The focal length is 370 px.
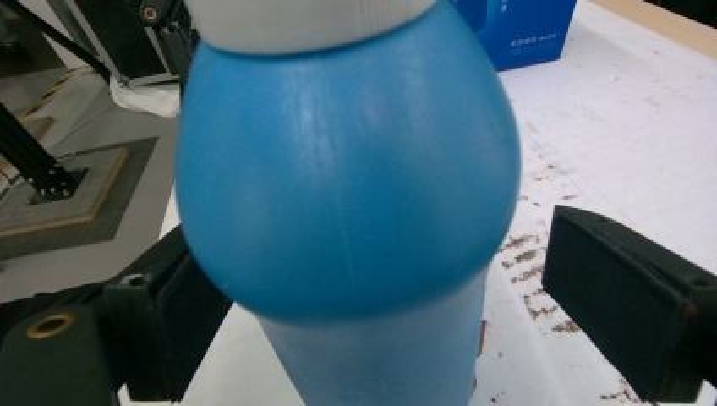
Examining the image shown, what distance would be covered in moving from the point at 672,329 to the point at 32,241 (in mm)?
1680

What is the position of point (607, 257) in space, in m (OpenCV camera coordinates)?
(0.051, 0.011, 0.074)

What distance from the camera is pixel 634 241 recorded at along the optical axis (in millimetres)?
74

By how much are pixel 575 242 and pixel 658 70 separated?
1.204 ft

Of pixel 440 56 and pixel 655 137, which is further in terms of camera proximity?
pixel 655 137

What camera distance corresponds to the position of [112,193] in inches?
54.36

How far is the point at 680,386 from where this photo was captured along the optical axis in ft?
0.21

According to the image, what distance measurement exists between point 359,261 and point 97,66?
2429mm

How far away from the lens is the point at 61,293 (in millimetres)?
386

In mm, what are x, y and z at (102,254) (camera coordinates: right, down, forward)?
(-824, 168, 1176)

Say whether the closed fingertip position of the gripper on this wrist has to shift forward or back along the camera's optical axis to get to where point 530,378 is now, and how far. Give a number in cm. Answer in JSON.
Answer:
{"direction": "forward", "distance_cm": 6.0}

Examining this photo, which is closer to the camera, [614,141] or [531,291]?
[531,291]

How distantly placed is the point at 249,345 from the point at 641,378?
0.18 meters

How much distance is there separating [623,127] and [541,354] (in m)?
0.21

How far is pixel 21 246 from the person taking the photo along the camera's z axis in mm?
1249

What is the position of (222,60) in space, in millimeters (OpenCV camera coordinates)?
(-16, -17, 43)

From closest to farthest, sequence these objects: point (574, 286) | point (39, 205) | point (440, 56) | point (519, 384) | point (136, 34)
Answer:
1. point (440, 56)
2. point (574, 286)
3. point (519, 384)
4. point (39, 205)
5. point (136, 34)

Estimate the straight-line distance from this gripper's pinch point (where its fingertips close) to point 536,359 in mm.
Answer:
124

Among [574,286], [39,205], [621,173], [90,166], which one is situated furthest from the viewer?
[90,166]

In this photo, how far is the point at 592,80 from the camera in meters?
0.34

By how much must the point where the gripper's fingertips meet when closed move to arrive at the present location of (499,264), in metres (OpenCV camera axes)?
(0.075, 0.030, 0.105)

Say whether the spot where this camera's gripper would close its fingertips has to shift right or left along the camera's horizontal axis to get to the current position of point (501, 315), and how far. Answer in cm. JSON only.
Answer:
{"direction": "right", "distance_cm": 6.8}

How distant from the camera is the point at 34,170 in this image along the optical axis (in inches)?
50.70

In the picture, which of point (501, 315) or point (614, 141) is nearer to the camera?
point (501, 315)

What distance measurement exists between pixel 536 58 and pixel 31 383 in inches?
16.77

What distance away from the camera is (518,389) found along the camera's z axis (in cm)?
17.0

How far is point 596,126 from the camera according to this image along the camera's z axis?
0.29 meters
